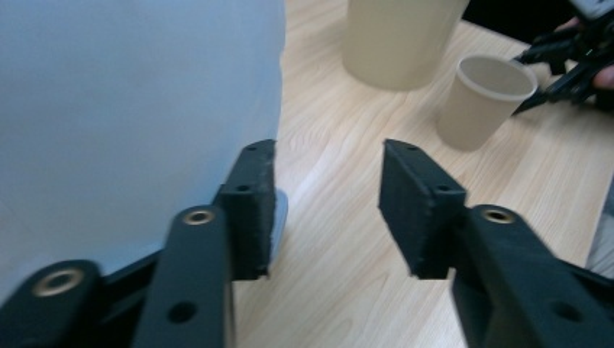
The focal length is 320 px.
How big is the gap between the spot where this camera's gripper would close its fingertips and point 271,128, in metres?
0.084

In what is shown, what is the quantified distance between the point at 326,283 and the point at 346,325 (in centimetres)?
3.4

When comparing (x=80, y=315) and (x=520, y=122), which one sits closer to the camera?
(x=80, y=315)

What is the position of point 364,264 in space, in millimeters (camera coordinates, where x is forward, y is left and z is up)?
(262, -48, -75)

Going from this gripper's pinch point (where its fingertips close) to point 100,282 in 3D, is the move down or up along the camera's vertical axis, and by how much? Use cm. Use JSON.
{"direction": "down", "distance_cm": 1.9}

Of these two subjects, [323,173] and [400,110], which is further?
[400,110]

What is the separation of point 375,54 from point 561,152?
244 mm

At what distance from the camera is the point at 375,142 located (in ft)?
1.153

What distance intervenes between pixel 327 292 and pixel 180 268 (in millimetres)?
205

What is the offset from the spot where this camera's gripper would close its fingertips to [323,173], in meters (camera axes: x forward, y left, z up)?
(0.208, -0.007, 0.003)

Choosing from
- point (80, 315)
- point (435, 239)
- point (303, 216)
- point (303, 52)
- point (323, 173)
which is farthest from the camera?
point (303, 52)

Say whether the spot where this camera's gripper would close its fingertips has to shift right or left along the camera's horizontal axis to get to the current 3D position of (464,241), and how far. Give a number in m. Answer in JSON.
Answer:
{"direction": "right", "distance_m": 0.028}

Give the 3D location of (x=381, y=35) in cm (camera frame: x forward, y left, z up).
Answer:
(36.2, -8.6, 16.0)

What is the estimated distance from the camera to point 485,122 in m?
0.308

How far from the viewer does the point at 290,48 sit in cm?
46.4

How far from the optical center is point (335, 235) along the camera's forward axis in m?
0.277

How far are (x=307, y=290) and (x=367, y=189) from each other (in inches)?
4.56

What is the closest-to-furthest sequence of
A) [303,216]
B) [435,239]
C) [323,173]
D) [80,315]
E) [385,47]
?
[80,315]
[435,239]
[303,216]
[323,173]
[385,47]

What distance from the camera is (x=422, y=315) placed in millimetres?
239

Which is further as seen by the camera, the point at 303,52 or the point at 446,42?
the point at 303,52

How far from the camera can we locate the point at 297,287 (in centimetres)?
24.7

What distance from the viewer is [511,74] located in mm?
319

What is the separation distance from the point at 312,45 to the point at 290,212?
0.293 meters

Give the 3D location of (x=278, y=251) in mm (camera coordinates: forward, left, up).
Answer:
(264, 24, -65)

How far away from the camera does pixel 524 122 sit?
1.282 ft

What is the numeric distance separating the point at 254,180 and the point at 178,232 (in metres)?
0.024

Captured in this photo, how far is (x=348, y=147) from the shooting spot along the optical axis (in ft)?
1.130
